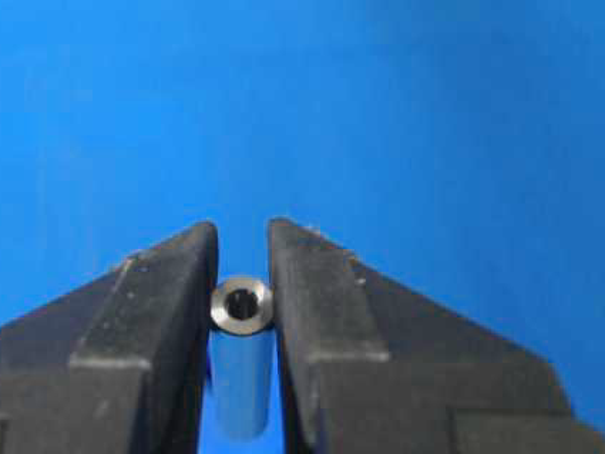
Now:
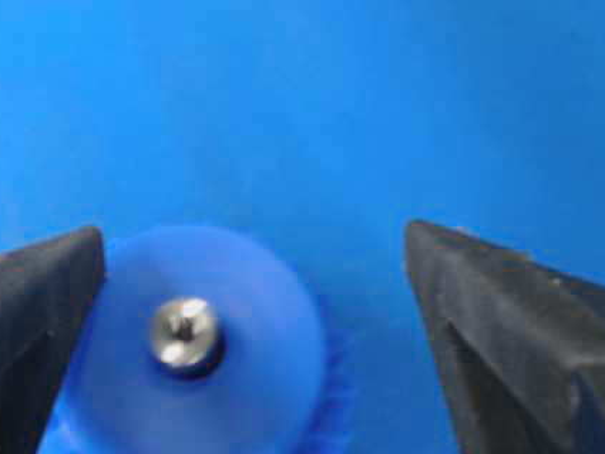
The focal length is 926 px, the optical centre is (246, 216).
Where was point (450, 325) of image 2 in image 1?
on the gripper
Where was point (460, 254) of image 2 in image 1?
on the gripper
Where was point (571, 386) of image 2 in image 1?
on the gripper
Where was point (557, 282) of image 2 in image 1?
on the gripper
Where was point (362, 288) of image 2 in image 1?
hidden
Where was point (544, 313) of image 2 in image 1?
on the gripper
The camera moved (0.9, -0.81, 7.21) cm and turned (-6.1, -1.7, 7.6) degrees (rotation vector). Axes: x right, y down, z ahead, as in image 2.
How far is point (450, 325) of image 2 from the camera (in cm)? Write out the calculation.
Same point in image 1: it moves with the camera, so can't triangulate
Estimated depth ≈ 13.4 cm
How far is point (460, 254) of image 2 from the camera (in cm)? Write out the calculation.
Same point in image 1: it moves with the camera, so can't triangulate
Estimated depth ≈ 13.0 cm
